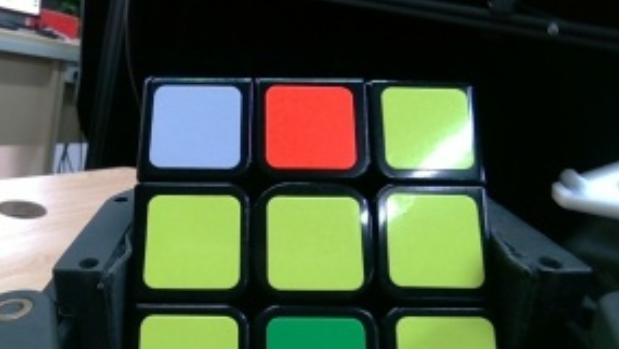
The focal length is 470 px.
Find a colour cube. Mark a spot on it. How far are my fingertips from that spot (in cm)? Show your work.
Where the fingertips would meet: pixel (287, 220), depth ≈ 11.2 cm
Colour cube: pixel (312, 315), depth ≈ 7.4 cm
Ahead = object depth - fingertip depth = 7.4 - 11.2 = -3.8 cm
Right of the fingertips ≈ 0.1 cm
Down from the fingertips ≈ 1.4 cm
Total distance = √(ahead² + right² + down²) = √((-3.8)² + 0.1² + 1.4²) = 4.1 cm
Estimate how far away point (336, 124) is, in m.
0.078
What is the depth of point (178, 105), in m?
0.080
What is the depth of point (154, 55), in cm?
151.6
